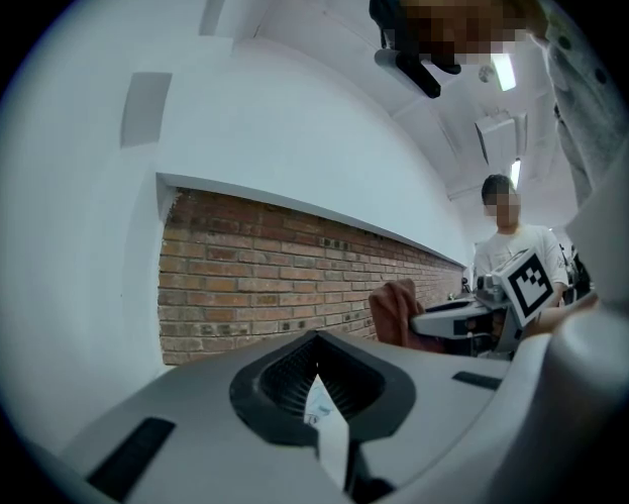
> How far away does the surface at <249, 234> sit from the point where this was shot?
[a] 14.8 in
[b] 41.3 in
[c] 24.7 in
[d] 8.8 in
[c] 24.7 in
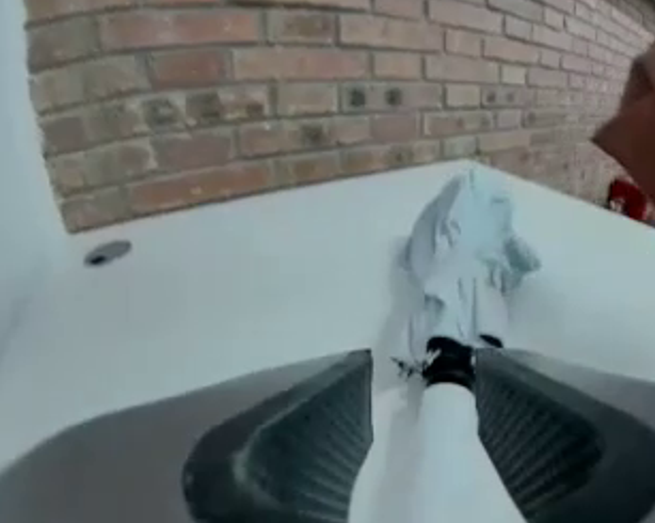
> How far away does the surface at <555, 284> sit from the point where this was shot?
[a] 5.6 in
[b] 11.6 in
[b] 11.6 in
